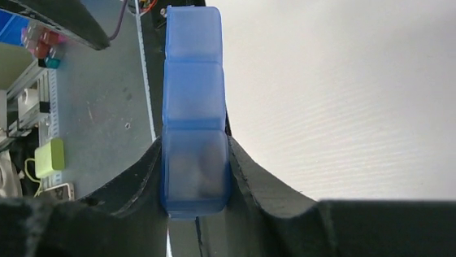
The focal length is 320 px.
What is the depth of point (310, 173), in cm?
32.8
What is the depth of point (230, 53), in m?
0.41
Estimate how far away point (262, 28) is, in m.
0.38
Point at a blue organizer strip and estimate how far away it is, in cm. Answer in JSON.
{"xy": [194, 142], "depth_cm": 11.1}
